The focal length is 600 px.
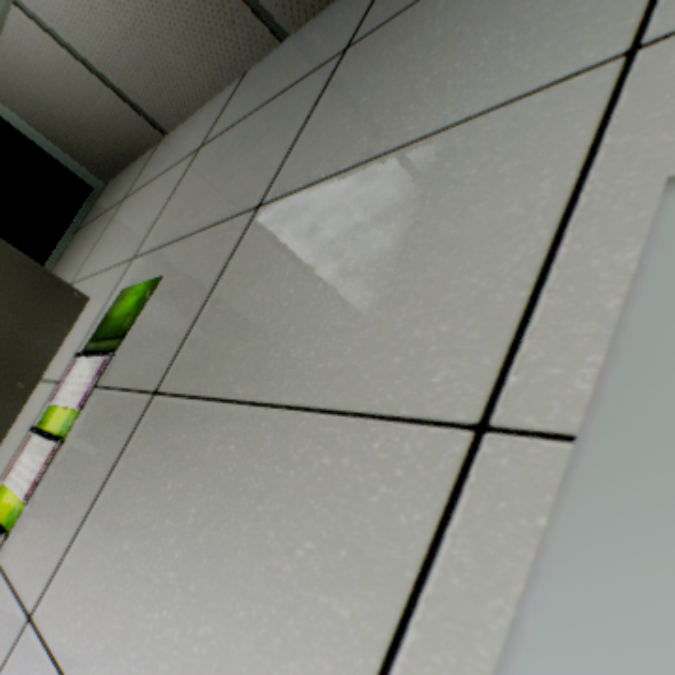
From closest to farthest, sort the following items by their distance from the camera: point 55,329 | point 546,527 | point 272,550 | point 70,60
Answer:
point 546,527 → point 272,550 → point 55,329 → point 70,60

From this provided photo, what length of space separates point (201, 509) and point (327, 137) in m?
0.84

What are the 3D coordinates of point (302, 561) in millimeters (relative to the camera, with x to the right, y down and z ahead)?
(-39, 246, 631)

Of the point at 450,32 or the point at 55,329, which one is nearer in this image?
the point at 450,32

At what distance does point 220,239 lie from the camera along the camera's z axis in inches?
57.4

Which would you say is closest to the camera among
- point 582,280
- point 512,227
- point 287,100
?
point 582,280

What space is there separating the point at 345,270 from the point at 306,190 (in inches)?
14.3

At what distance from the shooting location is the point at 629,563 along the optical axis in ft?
1.32

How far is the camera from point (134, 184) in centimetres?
284

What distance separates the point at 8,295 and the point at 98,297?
297mm

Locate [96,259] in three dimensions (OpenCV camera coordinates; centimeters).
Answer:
(-103, -32, 251)

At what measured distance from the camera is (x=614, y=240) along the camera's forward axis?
23.8 inches

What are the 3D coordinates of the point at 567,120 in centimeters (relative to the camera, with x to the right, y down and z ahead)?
(26, -25, 77)

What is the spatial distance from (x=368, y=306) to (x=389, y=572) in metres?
0.39

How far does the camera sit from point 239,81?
2334 millimetres

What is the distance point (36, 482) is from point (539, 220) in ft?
4.20

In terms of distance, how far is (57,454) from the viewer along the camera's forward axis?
1.44 meters

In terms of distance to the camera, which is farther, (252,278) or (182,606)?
(252,278)

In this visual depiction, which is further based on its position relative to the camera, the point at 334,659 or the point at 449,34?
the point at 449,34

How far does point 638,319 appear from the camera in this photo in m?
0.51

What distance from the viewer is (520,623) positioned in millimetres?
423

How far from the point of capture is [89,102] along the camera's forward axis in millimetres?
2922

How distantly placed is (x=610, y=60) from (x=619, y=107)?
10 cm
